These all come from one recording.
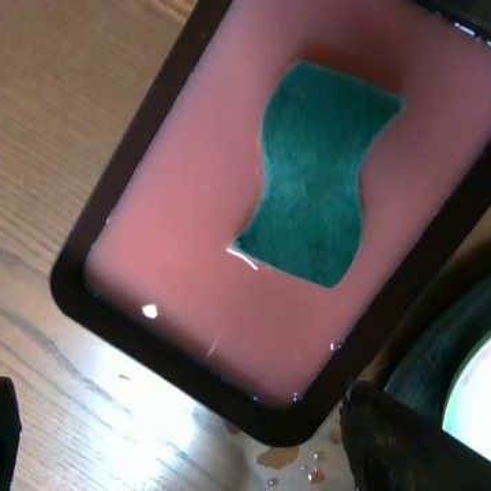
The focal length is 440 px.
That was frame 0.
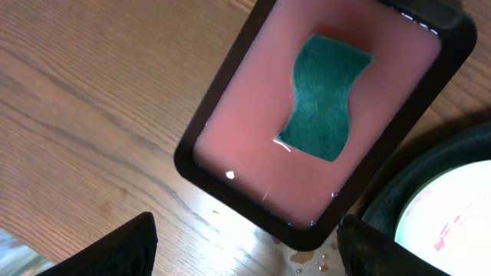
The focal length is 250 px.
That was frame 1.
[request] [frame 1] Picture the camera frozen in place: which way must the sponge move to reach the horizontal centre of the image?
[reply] left
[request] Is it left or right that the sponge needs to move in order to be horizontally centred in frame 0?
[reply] left
